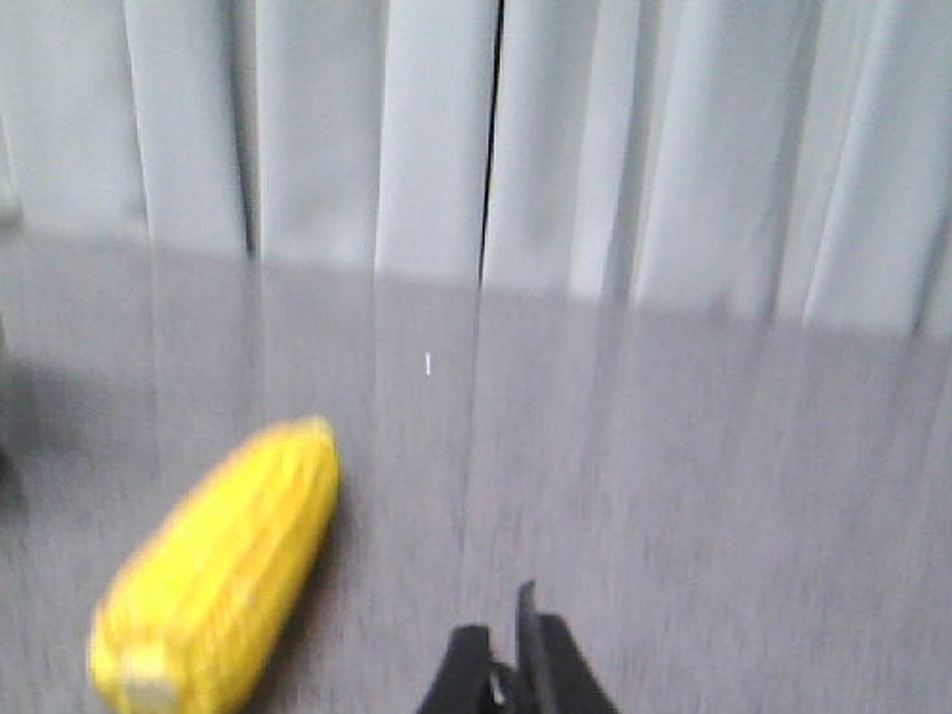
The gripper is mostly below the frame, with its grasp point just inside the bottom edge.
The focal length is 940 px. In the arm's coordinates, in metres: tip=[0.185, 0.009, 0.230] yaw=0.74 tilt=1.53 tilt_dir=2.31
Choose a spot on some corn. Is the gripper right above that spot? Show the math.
Corn: pixel (191, 615)
Where the gripper would land: below the image
Gap right in the image ≈ -0.091 m
Gap up in the image ≈ 0.140 m
Image right, in the arm's axes = (cos(yaw), sin(yaw)) = (cos(0.74), sin(0.74)) = (0.738, 0.674)
Image up, in the arm's axes = (-sin(yaw), cos(yaw)) = (-0.674, 0.738)
Move = gap right × image right + gap up × image up = -0.091 × (0.738, 0.674) + 0.140 × (-0.674, 0.738) = (-0.162, 0.042) m
Goal = tip + move = (0.185, 0.009) + (-0.162, 0.042) = (0.023, 0.051) m
Distance to move = √((-0.162)² + 0.042²) = 0.167 m
Lined up (within 0.02 m)? 0.167 ≥ 0.02, so no
